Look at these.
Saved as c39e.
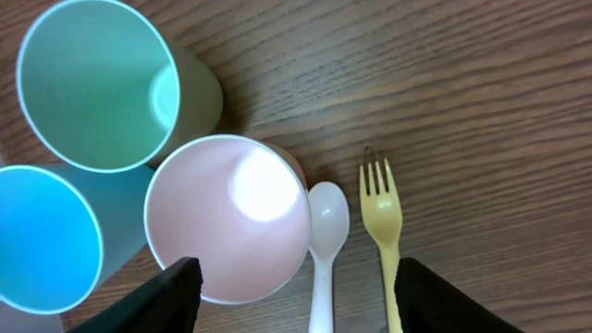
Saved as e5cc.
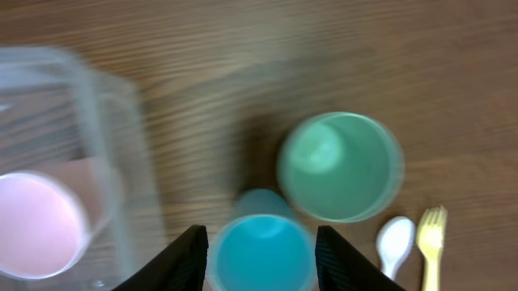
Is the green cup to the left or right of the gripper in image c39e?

left

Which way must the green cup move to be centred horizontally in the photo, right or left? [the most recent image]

left

